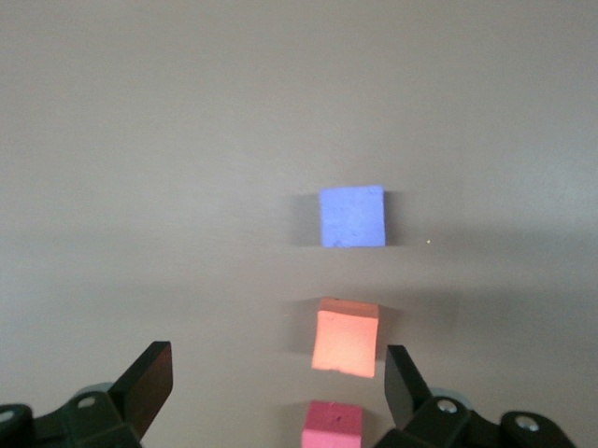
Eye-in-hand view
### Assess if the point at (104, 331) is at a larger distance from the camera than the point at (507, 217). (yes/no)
yes

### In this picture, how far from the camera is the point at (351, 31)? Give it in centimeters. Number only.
40.2

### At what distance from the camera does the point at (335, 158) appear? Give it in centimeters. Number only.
41.1

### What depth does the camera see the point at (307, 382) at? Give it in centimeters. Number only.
42.9

